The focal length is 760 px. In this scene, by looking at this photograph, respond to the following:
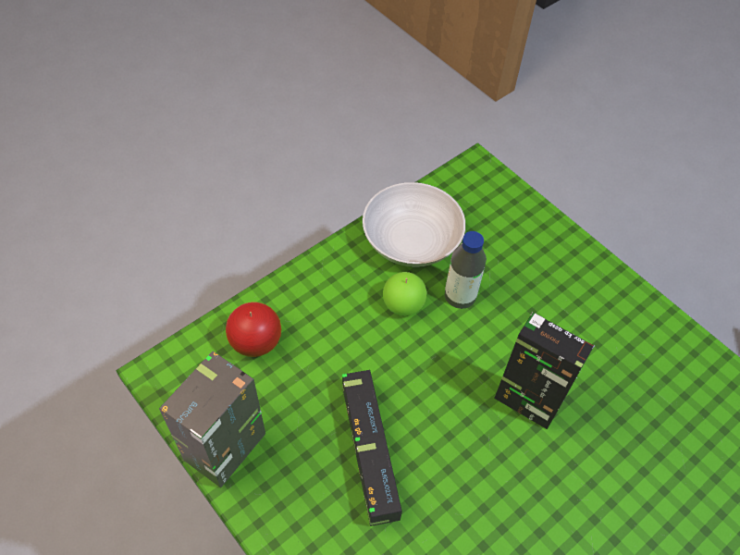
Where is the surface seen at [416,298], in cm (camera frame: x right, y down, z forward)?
(7.0, 3.1, 113.6)

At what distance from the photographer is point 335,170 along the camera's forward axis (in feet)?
7.33

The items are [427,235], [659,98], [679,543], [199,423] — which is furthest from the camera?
[659,98]

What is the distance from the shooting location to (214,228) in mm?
2102

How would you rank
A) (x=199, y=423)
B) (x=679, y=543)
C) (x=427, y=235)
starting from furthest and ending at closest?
(x=427, y=235)
(x=679, y=543)
(x=199, y=423)

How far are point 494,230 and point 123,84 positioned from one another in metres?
1.60

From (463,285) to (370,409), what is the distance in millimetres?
237

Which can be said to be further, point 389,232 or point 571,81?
point 571,81

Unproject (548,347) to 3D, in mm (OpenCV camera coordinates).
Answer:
(221, 86, 938)

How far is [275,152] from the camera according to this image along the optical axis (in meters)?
2.27

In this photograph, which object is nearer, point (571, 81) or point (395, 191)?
point (395, 191)

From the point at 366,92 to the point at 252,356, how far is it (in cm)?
151.0

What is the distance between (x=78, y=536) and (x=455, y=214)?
1.08 metres

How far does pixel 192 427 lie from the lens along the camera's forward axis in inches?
34.78

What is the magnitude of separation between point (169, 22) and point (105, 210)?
2.713 ft

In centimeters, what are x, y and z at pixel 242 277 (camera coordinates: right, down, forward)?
(-33.7, -0.1, 201.5)

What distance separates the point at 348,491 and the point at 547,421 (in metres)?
0.29

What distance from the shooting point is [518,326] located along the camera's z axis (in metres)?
1.17

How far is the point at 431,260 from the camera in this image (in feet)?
3.88

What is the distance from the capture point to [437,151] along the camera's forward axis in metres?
2.29

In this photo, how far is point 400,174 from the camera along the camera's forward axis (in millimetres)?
2235

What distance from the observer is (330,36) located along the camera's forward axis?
2.58 m
